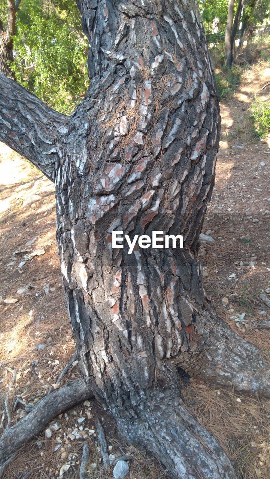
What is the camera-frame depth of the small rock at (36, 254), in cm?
364.6
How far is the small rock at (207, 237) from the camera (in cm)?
317.0
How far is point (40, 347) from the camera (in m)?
2.36
